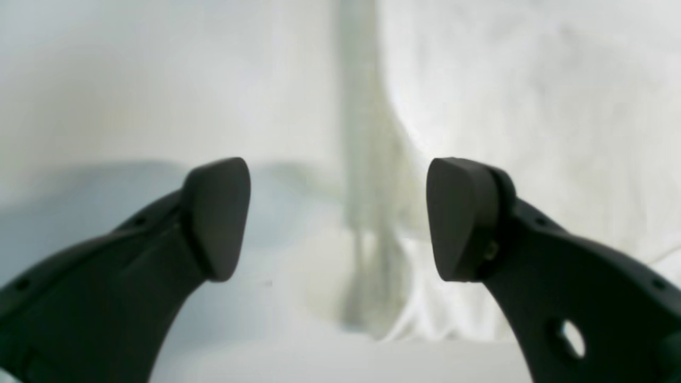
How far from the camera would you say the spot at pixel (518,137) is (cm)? 17.9 cm.
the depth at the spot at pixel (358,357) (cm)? 16.2 cm.
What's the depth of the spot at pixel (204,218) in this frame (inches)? 3.1 in.
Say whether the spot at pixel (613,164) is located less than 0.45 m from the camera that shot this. Yes.
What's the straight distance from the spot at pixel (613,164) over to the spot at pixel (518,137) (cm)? 7.6 cm.
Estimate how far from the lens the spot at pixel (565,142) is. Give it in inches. 7.3 in.
